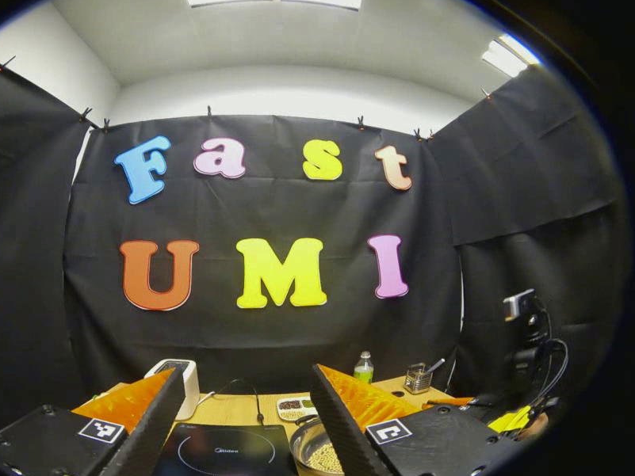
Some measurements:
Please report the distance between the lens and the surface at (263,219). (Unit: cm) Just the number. 99
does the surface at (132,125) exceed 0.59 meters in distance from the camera Yes.
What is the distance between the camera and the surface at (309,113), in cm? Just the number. 132
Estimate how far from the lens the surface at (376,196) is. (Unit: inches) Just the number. 44
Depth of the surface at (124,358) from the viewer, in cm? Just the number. 64
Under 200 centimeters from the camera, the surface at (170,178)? Yes.
